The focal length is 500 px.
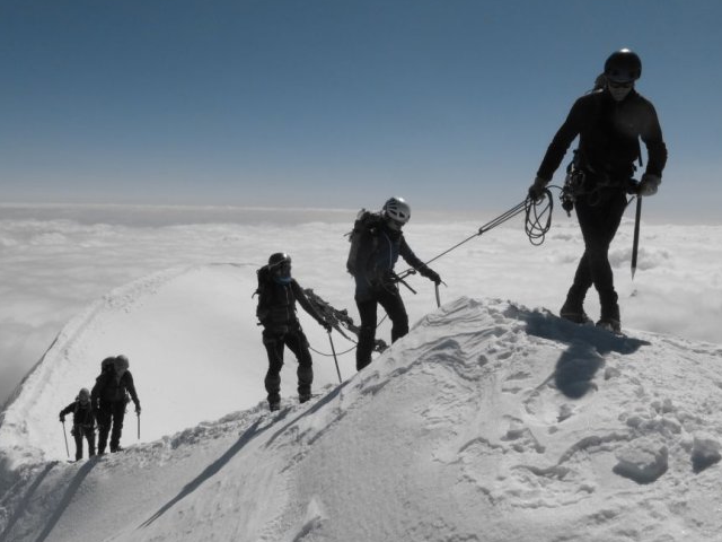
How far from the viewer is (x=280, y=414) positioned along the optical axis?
699cm

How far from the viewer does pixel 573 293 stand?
19.2ft

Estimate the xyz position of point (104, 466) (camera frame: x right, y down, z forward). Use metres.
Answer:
(-4.55, 3.47, 8.55)

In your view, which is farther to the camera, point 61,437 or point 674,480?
point 61,437

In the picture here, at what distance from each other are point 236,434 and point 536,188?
5549 millimetres

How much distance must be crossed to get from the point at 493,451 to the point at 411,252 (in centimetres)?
466

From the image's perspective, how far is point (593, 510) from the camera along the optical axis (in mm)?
2598

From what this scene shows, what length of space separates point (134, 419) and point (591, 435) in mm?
24509

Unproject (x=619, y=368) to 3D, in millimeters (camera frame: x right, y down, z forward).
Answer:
(2001, 760, 3962)

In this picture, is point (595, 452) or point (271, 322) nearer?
point (595, 452)

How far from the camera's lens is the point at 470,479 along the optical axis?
10.2 ft

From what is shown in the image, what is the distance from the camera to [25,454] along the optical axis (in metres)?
11.4

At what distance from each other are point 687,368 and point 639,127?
2306mm

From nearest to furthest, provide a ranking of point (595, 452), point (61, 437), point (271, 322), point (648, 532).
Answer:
1. point (648, 532)
2. point (595, 452)
3. point (271, 322)
4. point (61, 437)

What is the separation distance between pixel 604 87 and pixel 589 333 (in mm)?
2533

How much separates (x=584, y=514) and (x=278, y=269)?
618cm

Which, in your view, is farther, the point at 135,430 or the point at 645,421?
the point at 135,430

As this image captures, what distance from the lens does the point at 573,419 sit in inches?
132

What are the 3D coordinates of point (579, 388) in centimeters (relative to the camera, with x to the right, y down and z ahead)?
(160, 87, 374)

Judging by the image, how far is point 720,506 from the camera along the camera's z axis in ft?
8.08

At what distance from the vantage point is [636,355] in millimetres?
4493

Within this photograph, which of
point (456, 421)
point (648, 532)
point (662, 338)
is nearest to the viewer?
point (648, 532)

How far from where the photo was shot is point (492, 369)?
167 inches
